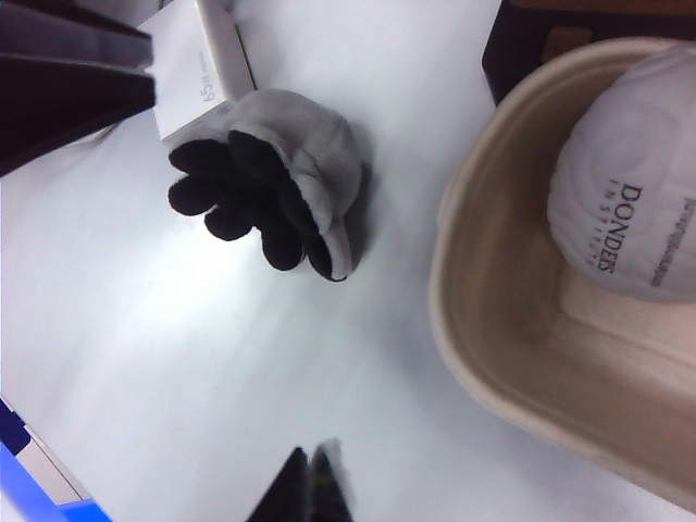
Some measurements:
Measured left/right from the fingertips, the beige bowl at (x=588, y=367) sits 9.0 centimetres to the right.
To be level with the beige bowl, the gripper must still advance 6.9 centimetres.
